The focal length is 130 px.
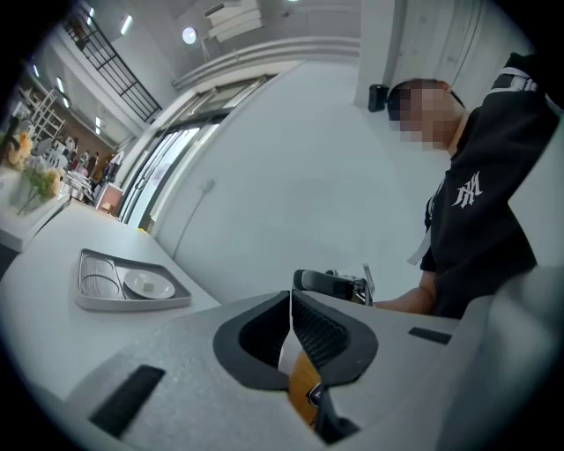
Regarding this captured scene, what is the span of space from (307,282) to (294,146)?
34.83 inches

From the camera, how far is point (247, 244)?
0.654 metres

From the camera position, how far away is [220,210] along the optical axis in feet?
2.450

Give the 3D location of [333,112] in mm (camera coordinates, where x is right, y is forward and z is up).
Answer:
(405, 891, 950)

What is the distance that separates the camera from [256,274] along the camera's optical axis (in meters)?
0.599

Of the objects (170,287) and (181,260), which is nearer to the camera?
(170,287)

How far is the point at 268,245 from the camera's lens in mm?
635

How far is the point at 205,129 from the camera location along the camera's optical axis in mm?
1663

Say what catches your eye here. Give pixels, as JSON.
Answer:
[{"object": "pale scrap", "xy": [151, 286]}]

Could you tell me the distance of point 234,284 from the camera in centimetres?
59.8

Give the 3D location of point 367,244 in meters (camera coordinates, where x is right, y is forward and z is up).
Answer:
(0.378, 0.559, -0.094)

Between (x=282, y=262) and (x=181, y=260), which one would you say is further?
(x=181, y=260)

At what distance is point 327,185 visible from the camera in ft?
2.246

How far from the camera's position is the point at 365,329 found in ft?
0.151

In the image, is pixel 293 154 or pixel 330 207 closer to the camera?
pixel 330 207

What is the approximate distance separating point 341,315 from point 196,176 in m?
1.187

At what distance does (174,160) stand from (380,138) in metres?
2.464

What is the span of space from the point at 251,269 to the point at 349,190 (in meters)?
0.643
